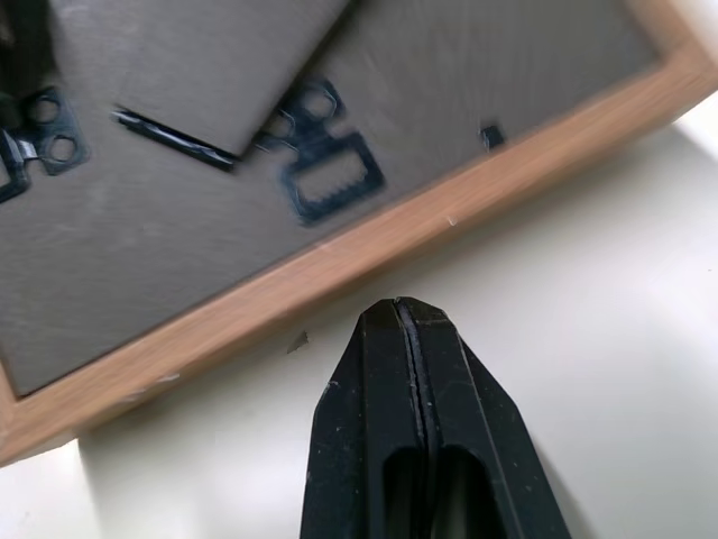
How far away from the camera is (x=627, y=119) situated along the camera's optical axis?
0.314 feet

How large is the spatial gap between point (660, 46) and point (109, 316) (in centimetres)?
13.0

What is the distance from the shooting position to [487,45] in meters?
0.10

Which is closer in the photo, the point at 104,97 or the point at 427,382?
the point at 427,382

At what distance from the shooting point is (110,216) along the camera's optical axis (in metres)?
0.10

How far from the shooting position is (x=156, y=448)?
106 millimetres

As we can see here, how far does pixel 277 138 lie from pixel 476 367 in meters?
0.06

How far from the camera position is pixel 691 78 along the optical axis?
3.70 inches

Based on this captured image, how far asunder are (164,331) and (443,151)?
68 millimetres

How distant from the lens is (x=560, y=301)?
107 millimetres

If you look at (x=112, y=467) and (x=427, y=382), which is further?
(x=112, y=467)

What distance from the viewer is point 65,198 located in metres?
0.10

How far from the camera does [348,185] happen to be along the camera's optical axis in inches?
3.61

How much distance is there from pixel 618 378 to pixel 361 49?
3.76 inches

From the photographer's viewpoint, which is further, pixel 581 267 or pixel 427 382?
pixel 581 267

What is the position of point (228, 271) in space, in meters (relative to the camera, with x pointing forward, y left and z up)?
(0.090, 0.025, 0.000)

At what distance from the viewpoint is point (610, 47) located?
0.09m

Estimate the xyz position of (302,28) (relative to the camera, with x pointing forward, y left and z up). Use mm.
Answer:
(99, 11, 54)

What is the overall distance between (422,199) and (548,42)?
45mm

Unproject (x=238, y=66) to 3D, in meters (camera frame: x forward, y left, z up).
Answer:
(0.098, 0.026, 0.045)

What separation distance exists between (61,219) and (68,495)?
0.228 ft
